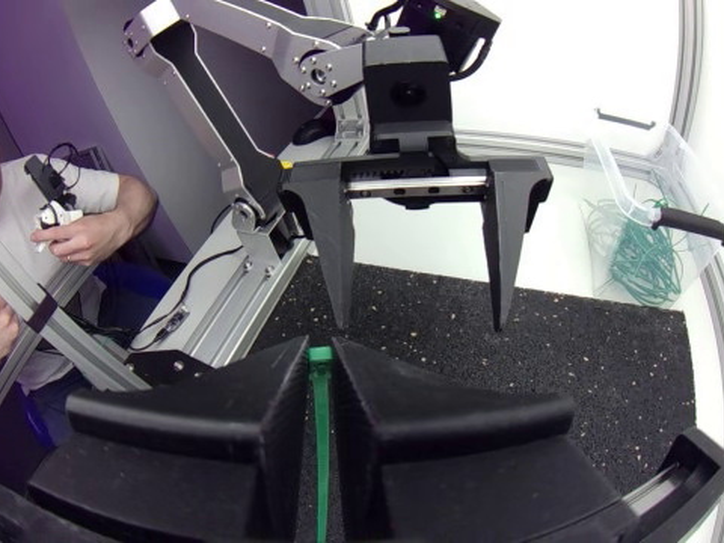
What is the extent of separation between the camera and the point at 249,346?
1.378 ft

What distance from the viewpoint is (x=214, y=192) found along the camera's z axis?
1.603m

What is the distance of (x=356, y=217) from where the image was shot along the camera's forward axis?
1.903 ft

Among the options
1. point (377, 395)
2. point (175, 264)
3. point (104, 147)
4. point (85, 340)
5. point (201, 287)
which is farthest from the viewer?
point (175, 264)

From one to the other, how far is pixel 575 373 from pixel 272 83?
2.076 m

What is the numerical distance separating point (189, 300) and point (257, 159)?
10.33 inches

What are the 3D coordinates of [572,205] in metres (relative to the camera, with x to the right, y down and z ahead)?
(0.375, -0.109, 0.516)

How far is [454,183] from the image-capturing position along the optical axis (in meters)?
0.180

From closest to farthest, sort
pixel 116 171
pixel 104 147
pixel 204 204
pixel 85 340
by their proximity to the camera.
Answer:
pixel 85 340, pixel 104 147, pixel 116 171, pixel 204 204

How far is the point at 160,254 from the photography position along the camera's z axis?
1675mm

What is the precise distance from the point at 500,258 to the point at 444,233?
38.3cm

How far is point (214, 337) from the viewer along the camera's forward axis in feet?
1.363

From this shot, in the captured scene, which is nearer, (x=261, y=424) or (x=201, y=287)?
(x=261, y=424)

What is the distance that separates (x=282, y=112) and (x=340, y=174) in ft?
6.761

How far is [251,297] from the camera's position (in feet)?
1.477

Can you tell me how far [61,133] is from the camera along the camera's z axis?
1.081 m

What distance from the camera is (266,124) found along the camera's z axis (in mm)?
1848

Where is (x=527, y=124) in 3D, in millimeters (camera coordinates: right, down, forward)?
(350, -295, 605)

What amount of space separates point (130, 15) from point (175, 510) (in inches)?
63.27

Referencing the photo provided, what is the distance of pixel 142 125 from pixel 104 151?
0.236 meters

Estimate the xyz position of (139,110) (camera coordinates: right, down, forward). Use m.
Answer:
(-0.901, -0.661, 1.078)

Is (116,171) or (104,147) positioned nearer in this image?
(104,147)

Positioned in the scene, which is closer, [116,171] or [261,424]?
[261,424]
